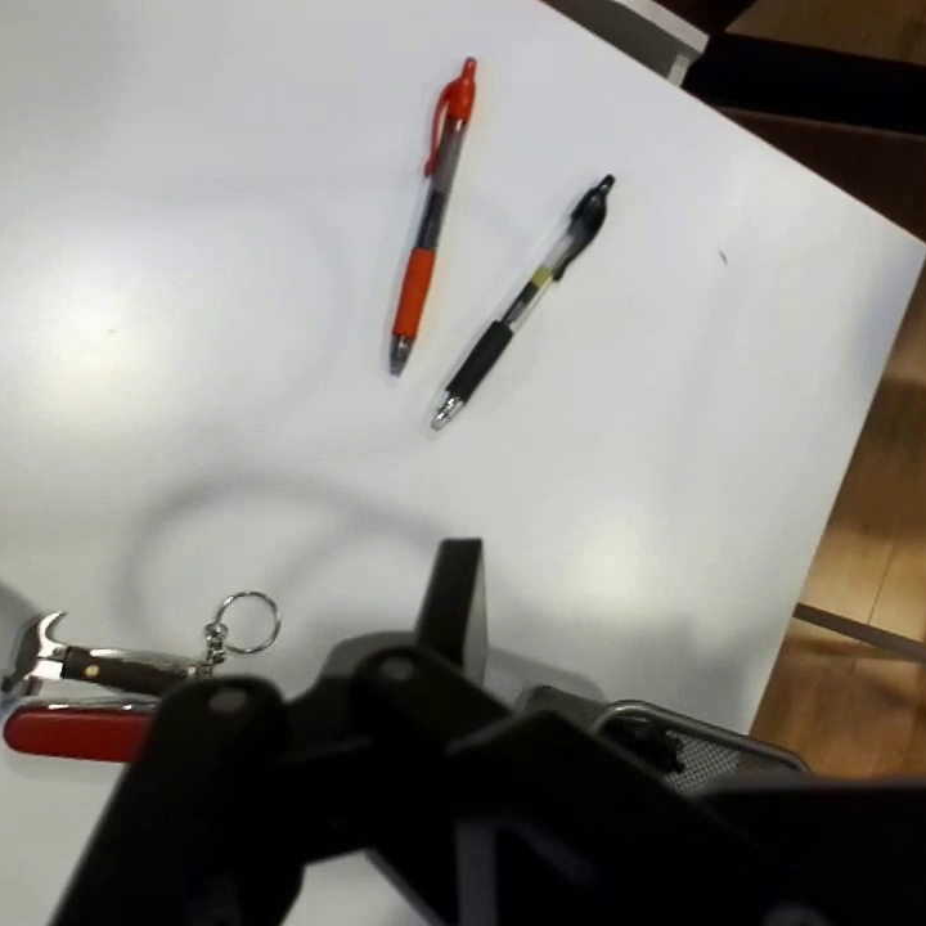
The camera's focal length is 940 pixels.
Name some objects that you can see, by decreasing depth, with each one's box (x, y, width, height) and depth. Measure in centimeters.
- black pen: [431, 175, 184, 256]; 43.6 cm
- red pen: [390, 58, 86, 318]; 41.7 cm
- red pocket knife: [3, 698, 154, 65]; 36.1 cm
- hammer multitool keychain: [1, 590, 281, 171]; 36.0 cm

